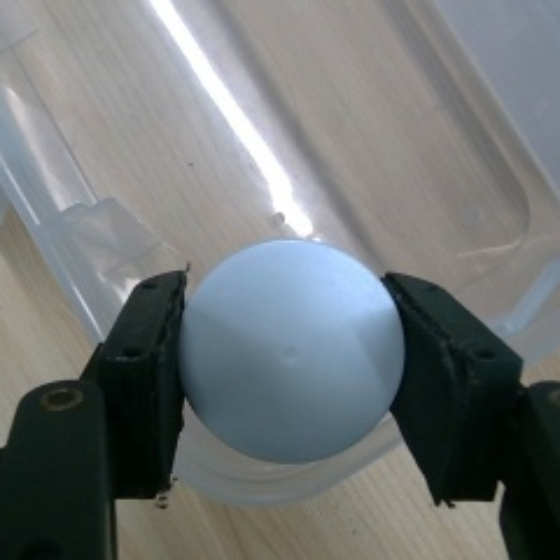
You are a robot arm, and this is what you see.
Test: the white ball width greater than 3 in? Reply YES or NO.
Answer:
NO
what depth is the white ball at
Measure in inches.
Answer:
3.3 in
